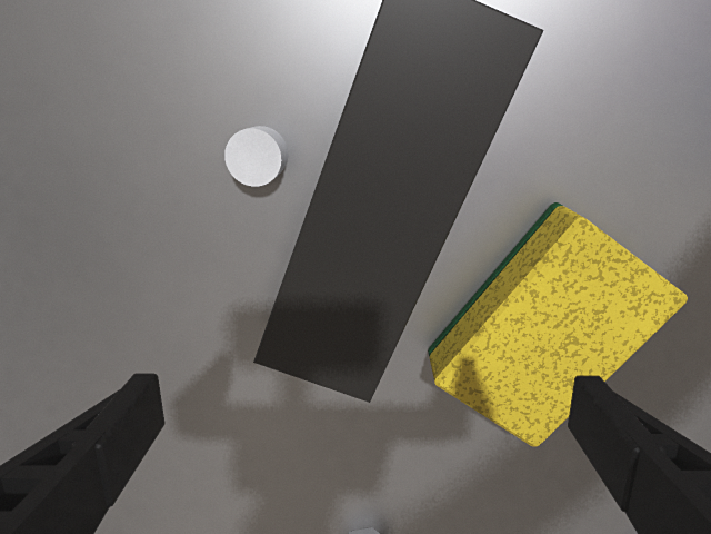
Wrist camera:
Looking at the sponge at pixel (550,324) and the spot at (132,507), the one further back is the spot at (132,507).
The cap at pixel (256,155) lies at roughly 8 inches from the camera.
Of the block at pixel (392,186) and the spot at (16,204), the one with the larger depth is the spot at (16,204).
